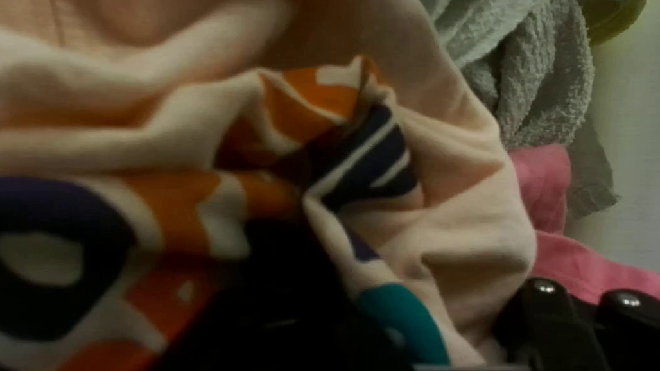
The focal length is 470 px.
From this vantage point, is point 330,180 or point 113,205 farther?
point 330,180

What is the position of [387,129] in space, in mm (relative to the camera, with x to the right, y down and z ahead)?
(13, -13, 110)

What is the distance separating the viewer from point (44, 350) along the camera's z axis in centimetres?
8.2

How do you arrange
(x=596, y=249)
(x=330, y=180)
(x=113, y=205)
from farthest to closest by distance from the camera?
(x=596, y=249)
(x=330, y=180)
(x=113, y=205)

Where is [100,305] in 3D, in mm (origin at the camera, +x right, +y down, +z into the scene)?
(-43, 22, 86)

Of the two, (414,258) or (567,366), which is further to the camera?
(414,258)

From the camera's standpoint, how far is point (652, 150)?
0.201 m

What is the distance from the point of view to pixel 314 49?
0.115 m

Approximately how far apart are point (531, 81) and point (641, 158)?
7.5 cm

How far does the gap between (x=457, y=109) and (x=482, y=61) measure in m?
0.045

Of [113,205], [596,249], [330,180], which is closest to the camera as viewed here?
[113,205]

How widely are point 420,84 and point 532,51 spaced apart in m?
0.069

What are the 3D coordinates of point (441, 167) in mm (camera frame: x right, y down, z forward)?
(28, -5, 120)

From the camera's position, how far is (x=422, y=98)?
122mm

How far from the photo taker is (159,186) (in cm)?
8.8

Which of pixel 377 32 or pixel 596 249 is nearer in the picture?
pixel 377 32

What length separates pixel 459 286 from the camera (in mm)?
118

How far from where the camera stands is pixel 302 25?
11.2cm

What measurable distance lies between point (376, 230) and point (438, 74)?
0.139 ft

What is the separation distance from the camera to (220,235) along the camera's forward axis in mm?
94

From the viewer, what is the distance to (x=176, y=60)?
0.314 feet

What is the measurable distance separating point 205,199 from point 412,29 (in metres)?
0.063

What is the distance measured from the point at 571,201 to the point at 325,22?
0.165 m
